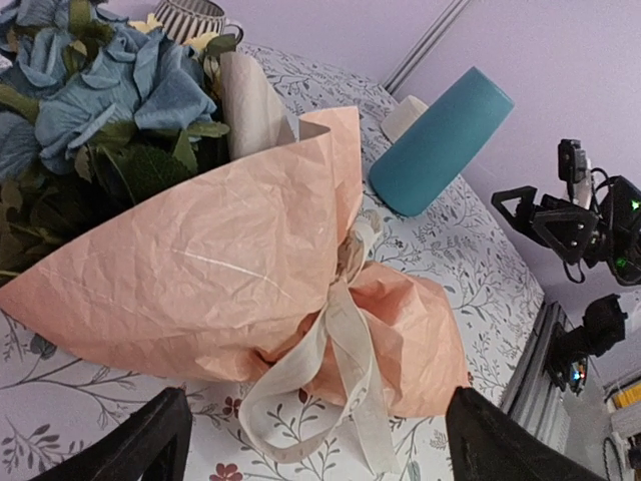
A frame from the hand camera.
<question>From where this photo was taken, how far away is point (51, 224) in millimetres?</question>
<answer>The camera is separated from point (51, 224) by 131 mm.</answer>
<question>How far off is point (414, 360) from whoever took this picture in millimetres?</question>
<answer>Point (414, 360) appears at a camera distance of 210 mm.</answer>
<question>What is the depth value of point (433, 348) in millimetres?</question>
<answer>The picture puts point (433, 348) at a depth of 231 mm.</answer>
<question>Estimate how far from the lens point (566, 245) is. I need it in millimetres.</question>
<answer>Measured from the camera, point (566, 245) is 315 mm away.</answer>
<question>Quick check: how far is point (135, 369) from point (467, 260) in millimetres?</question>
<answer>The direct distance between point (135, 369) and point (467, 260) works out to 487 mm.</answer>
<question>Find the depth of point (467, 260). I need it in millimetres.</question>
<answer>Relative to the camera, point (467, 260) sits at a depth of 509 mm.</answer>
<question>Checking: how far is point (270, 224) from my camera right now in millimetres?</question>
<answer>The picture puts point (270, 224) at a depth of 160 mm.</answer>
